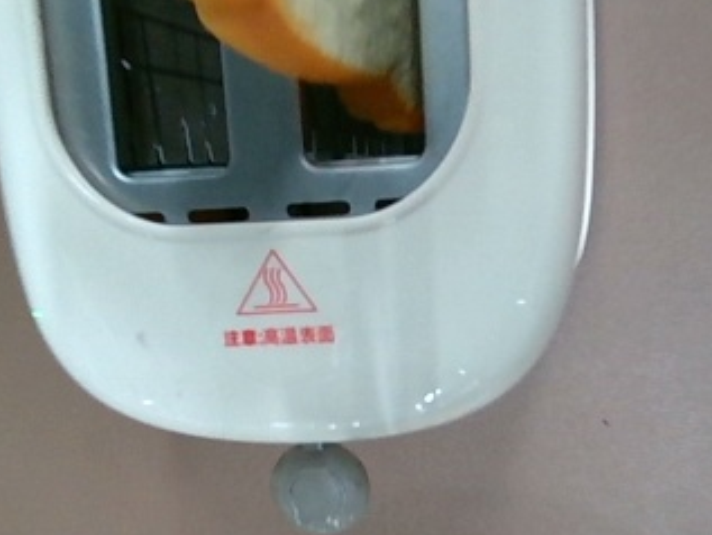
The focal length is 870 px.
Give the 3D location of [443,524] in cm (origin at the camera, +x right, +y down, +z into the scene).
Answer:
(3.7, 10.8, 35.6)

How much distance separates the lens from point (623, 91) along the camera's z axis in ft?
1.06

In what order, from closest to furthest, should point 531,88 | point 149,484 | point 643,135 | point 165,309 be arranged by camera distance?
point 531,88
point 165,309
point 643,135
point 149,484

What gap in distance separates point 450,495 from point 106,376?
0.19 metres

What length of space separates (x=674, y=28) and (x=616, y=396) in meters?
0.14

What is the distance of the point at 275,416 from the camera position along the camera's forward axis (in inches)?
7.58

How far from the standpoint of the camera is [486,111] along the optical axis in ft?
0.56

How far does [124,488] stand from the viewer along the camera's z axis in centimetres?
39.1

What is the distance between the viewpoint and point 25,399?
39.8 centimetres

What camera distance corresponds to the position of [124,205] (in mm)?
195

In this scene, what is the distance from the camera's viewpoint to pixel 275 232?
0.606 feet

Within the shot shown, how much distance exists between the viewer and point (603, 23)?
322mm

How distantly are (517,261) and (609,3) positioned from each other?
18.6 cm

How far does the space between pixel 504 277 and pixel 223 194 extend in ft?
0.20

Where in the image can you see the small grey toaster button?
(320, 488)

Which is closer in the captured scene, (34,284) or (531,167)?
(531,167)

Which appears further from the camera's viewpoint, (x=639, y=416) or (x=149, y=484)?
(x=149, y=484)

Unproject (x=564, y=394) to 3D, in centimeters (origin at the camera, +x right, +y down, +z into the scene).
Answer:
(8.4, 5.1, 33.8)
